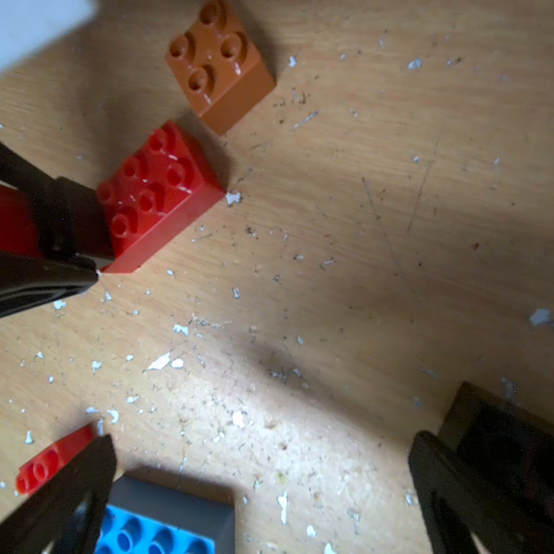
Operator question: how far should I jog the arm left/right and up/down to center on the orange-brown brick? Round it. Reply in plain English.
To point right at the orange-brown brick, I need to shift 2 cm left and 10 cm up.
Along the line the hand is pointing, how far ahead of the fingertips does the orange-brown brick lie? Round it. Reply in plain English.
The approach-axis offset between the TCP and the orange-brown brick is 8 cm.
